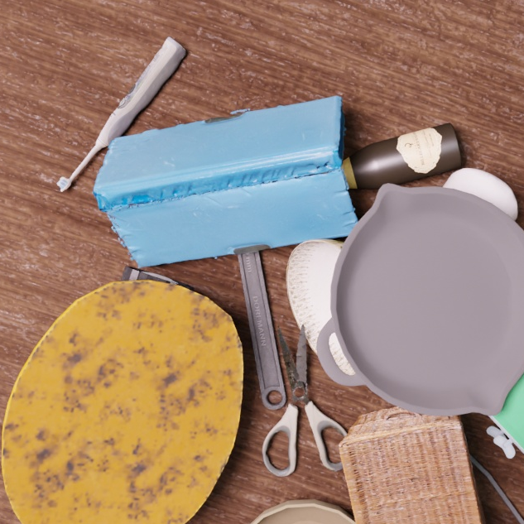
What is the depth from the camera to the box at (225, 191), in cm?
72.6
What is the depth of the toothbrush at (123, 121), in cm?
74.6
